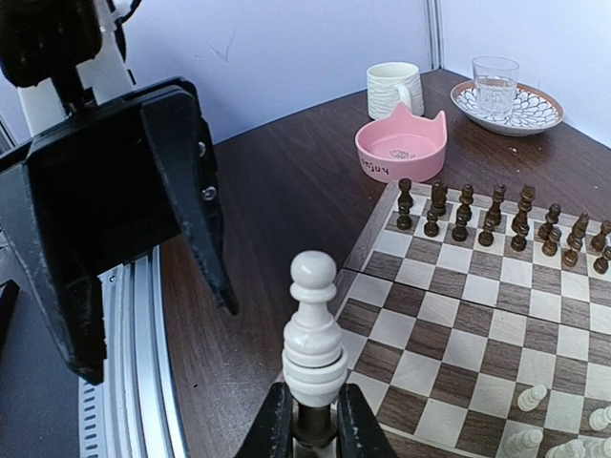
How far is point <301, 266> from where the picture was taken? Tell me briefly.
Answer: Point <301, 266> sits about 7.4cm away.
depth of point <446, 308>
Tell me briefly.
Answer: The depth is 24.5cm.
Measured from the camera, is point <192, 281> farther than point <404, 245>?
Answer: Yes.
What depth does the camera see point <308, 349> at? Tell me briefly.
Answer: Roughly 7.4cm.
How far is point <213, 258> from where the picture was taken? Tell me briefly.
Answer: Roughly 8.2cm from the viewpoint.
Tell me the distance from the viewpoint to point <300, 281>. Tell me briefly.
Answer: I'd estimate 7.5cm.
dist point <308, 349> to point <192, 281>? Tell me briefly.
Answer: My estimate is 31.8cm.
